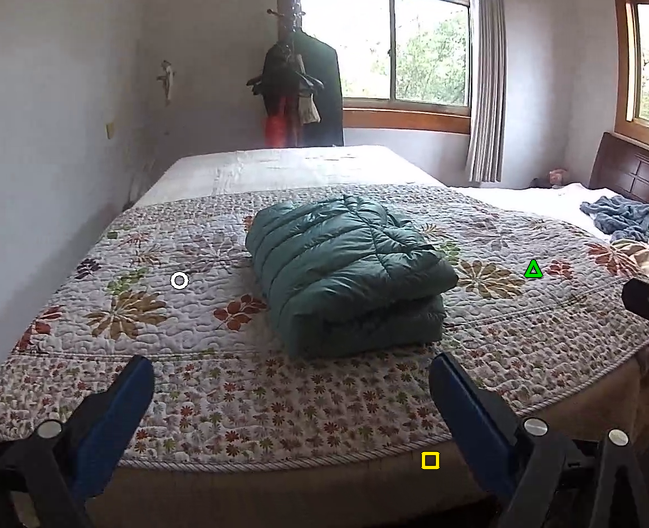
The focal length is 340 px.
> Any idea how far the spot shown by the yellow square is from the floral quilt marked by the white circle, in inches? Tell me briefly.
Just about 17.4 inches.
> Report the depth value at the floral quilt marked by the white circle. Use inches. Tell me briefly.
It's roughly 20.3 inches from the lens.
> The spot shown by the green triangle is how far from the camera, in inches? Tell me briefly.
21.7 inches.
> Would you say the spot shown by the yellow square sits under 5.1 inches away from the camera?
no
